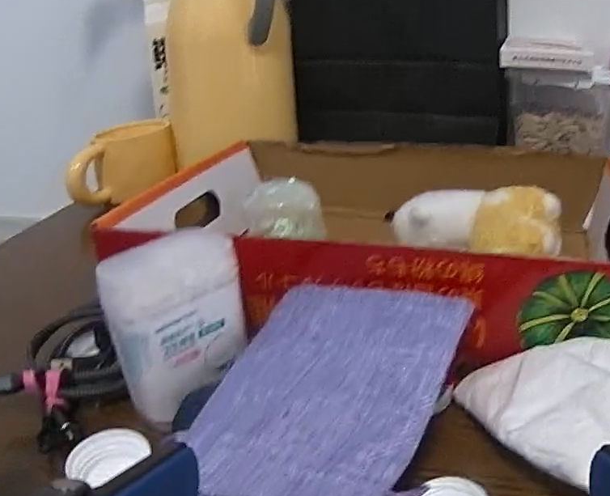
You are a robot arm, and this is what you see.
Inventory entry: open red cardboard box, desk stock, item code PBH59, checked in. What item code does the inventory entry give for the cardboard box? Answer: The item code given for the box is PBH59.
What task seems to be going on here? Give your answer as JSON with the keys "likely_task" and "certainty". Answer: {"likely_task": "picking up or sorting items on a table around an open box", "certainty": "low"}
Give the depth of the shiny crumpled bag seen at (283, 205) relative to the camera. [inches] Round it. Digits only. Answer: 17
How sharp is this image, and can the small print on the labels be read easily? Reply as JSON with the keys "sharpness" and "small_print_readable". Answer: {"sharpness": "somewhat blurry", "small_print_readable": false}
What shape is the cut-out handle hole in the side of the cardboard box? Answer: A rounded oval slot
